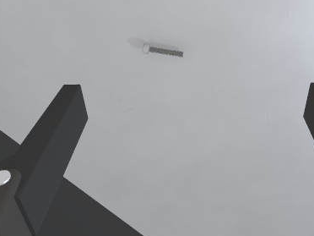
(1) Figure out whether the bolt at (165, 51) lies left or right of the hand.
Solution: For alignment with the bolt at (165, 51), the direction of travel is left.
(2) What is the remaining forward travel for the fingers to reach the bolt at (165, 51) in m? Round it.
Solution: The remaining forward travel before the fingers are even with the bolt at (165, 51) is 0.11 meters.
